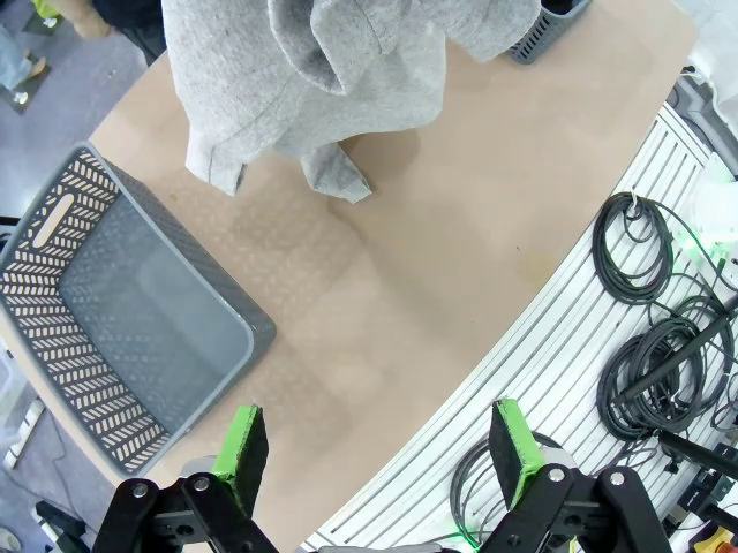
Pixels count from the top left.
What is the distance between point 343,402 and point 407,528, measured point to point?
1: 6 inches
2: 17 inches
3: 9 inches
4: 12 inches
4: 12 inches

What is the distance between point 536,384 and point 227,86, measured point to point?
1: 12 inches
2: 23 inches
2: 23 inches

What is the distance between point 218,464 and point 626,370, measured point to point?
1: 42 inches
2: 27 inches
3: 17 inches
2: 27 inches

